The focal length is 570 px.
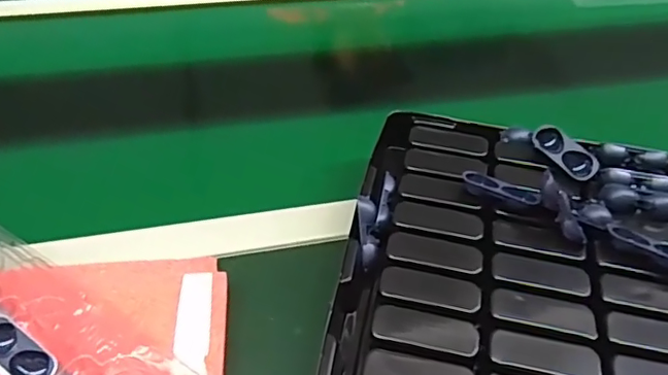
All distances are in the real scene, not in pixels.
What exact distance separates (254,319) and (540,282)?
20.1cm

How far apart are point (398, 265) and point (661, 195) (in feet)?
0.681

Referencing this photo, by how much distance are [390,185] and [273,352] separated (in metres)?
0.152

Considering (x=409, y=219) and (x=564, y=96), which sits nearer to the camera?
(x=409, y=219)

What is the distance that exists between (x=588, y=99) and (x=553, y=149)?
237 millimetres

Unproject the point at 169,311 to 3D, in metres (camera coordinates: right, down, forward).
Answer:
(-0.114, 0.086, 0.397)

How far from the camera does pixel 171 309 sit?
0.399 meters

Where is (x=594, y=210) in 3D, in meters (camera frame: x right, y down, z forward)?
(0.188, 0.017, 0.416)

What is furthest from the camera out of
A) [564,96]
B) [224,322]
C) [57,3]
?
[57,3]

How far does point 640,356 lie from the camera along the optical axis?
1.135 feet

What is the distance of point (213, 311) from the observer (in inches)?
15.65

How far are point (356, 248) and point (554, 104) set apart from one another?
0.377m

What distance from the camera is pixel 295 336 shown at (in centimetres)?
41.3

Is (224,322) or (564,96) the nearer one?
(224,322)

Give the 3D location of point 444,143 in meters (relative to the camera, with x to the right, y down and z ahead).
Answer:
(0.094, -0.037, 0.487)

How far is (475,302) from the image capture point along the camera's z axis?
368mm

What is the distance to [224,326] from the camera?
396 millimetres

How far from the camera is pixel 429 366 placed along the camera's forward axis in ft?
1.107

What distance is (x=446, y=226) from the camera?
1.360 feet

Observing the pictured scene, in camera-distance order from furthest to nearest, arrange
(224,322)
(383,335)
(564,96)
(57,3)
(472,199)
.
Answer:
(57,3) → (564,96) → (472,199) → (224,322) → (383,335)

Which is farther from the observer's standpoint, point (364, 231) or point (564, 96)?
point (564, 96)

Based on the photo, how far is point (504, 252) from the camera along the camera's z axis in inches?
15.75

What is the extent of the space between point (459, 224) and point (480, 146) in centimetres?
9.8
